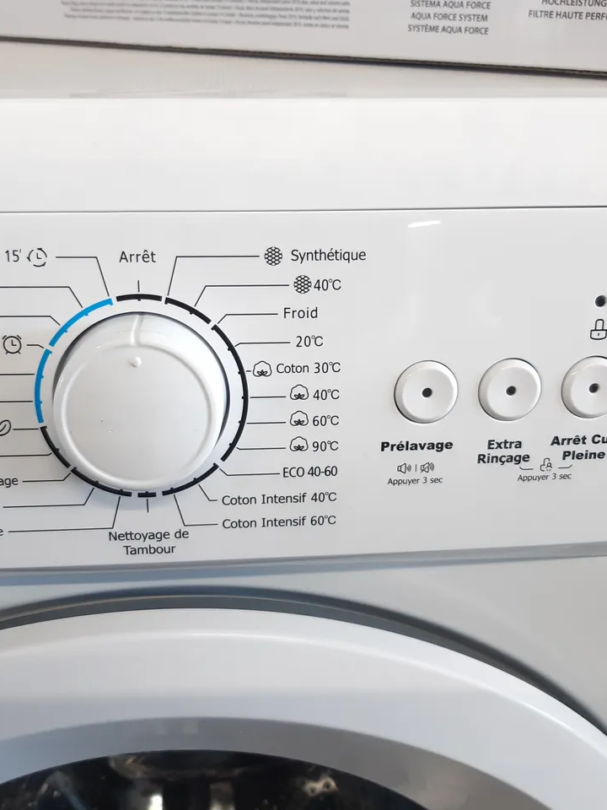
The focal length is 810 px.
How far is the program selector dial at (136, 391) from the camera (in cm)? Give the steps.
Edges: (39, 402), (230, 402)
True size ≈ 5.9 cm
Size in pixels = 230 − 39 = 191 px
Depth = focal length × true size ÷ size in pixels = 810 × 5.9 ÷ 191 = 25.0 cm
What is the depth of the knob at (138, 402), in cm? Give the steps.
Edges: (52, 402), (229, 402)
True size ≈ 5.5 cm
Size in pixels = 229 − 52 = 177 px
Depth = focal length × true size ÷ size in pixels = 810 × 5.5 ÷ 177 = 25.2 cm
